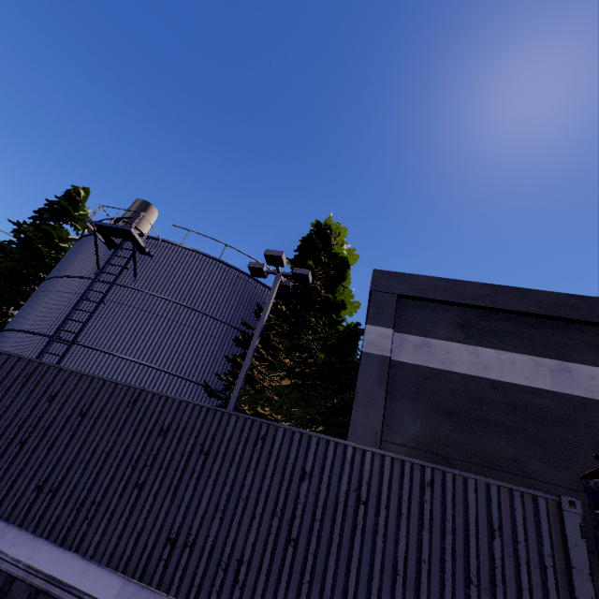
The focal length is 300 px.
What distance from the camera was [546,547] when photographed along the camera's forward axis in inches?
146

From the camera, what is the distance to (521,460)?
809cm

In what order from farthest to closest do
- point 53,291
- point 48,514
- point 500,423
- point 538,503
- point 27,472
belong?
point 53,291
point 500,423
point 27,472
point 48,514
point 538,503

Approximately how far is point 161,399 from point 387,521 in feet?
13.4

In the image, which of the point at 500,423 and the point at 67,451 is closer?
the point at 67,451

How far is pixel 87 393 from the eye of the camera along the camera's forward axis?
18.6 ft

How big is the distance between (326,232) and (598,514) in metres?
13.5

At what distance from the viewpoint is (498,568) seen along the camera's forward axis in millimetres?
3662

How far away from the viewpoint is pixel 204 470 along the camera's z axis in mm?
4707

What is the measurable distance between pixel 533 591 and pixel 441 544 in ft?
3.41

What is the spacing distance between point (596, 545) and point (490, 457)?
2.75 meters

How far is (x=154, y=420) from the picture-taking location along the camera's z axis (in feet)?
17.0

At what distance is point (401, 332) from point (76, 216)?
2366cm

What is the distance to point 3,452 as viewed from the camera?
5266mm

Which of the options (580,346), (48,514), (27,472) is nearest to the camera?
(48,514)

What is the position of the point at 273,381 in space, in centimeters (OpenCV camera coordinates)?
(-95, 303, 1108)

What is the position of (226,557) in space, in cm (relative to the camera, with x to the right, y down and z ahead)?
(-100, 350, 407)

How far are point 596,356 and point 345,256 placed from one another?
9.94 metres

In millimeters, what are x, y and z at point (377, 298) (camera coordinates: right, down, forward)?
(2883, -52, 11047)

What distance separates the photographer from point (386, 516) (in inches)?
161

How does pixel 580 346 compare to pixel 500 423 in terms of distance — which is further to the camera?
pixel 580 346

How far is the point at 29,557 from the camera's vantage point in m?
4.24
